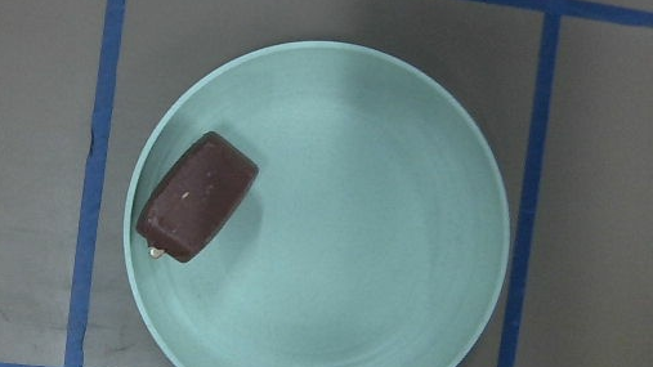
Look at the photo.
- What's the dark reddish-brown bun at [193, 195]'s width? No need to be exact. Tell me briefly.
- 0.04 meters or so.
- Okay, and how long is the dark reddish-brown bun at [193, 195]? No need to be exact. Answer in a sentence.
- It measures roughly 0.06 meters.
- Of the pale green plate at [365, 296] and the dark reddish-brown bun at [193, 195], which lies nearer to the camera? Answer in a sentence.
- I'd say the dark reddish-brown bun.
